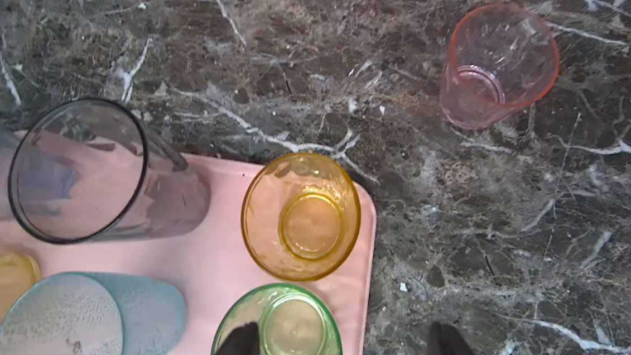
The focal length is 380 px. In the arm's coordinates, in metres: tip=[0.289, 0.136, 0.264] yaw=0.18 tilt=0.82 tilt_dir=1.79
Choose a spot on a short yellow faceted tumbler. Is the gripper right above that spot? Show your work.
Short yellow faceted tumbler: pixel (302, 198)
Spot straight below the gripper: (350, 298)
Error right in the image ≈ -0.043 m
Error up in the image ≈ 0.082 m
Image right, in the arm's axes = (cos(yaw), sin(yaw)) = (cos(0.18), sin(0.18)) = (0.984, 0.179)
Image up, in the arm's axes = (-sin(yaw), cos(yaw)) = (-0.179, 0.984)
Move = error right · image right + error up · image up = -0.043 · (0.984, 0.179) + 0.082 · (-0.179, 0.984) = (-0.057, 0.073) m
Target = tip + move = (0.289, 0.136) + (-0.057, 0.073) = (0.232, 0.209) m
Length of the move = √((-0.057)² + 0.073²) = 0.093 m
Lined up (within 0.02 m)? 0.093 ≥ 0.02, so no
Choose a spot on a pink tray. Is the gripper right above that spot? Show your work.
Pink tray: pixel (205, 261)
Spot straight below the gripper: (350, 298)
Error right in the image ≈ -0.131 m
Error up in the image ≈ 0.031 m
Image right, in the arm's axes = (cos(yaw), sin(yaw)) = (cos(0.18), sin(0.18)) = (0.984, 0.179)
Image up, in the arm's axes = (-sin(yaw), cos(yaw)) = (-0.179, 0.984)
Move = error right · image right + error up · image up = -0.131 · (0.984, 0.179) + 0.031 · (-0.179, 0.984) = (-0.134, 0.007) m
Target = tip + move = (0.289, 0.136) + (-0.134, 0.007) = (0.155, 0.143) m
Length of the move = √((-0.134)² + 0.007²) = 0.134 m
Lined up (within 0.02 m)? 0.134 ≥ 0.02, so no
